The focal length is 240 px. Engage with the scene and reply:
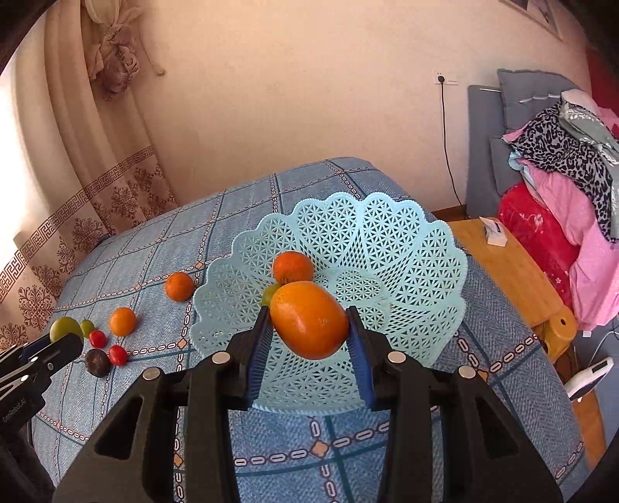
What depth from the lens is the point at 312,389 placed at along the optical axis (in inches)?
5.32

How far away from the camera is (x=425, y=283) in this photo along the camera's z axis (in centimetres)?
17.1

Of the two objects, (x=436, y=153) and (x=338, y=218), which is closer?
(x=338, y=218)

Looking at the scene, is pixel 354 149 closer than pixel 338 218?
No

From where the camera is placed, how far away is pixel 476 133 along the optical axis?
0.96 m

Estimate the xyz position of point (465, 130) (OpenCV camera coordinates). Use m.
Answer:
(0.929, -0.722, 1.019)

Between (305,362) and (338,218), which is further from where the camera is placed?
(338,218)

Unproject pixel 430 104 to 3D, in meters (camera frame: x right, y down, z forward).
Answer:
(0.647, -0.784, 0.941)

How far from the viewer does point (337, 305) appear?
0.10 meters

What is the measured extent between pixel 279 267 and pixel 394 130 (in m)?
1.14

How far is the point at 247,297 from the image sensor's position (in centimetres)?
22.4

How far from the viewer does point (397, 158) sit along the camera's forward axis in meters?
1.13

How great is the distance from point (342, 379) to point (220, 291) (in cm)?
13.5

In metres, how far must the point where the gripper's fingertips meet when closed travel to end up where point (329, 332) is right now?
0.03

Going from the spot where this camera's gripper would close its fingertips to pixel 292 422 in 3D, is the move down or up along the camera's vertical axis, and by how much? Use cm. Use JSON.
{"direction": "down", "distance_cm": 8.5}

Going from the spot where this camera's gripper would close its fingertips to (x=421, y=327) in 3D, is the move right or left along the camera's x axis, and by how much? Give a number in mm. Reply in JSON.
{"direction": "right", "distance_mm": 78}

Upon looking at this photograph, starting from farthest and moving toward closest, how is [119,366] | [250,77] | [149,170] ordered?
[149,170], [250,77], [119,366]

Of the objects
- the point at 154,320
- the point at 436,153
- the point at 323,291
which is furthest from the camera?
the point at 436,153

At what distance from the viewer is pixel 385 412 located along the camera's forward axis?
12.6cm

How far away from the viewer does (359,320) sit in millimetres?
103

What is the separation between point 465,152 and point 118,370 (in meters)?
1.68

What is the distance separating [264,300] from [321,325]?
0.12 meters

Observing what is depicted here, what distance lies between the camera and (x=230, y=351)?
0.08 m

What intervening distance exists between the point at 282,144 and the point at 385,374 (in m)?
1.13

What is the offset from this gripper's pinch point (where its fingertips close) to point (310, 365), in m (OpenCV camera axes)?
(0.002, 0.049, 0.038)

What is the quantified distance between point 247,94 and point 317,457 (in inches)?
46.14

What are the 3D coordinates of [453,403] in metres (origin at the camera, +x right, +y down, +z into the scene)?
(0.048, 0.049, 0.055)
